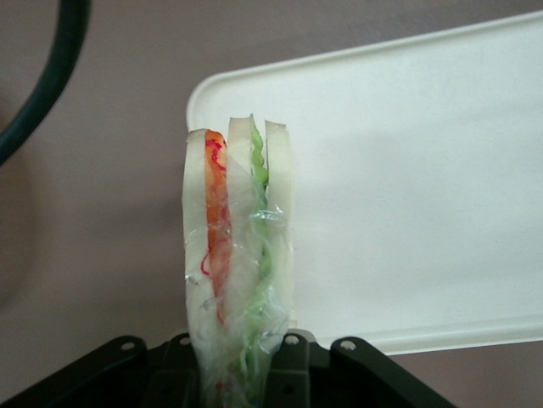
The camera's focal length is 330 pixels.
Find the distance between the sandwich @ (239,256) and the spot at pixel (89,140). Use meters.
roughly 0.239m
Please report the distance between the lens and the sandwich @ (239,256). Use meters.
roughly 0.119m
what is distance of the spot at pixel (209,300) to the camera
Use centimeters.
roughly 11.4cm
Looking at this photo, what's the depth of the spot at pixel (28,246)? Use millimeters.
roughly 318mm
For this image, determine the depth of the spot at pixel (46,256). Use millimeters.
roughly 319mm
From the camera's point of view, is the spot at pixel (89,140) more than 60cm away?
no
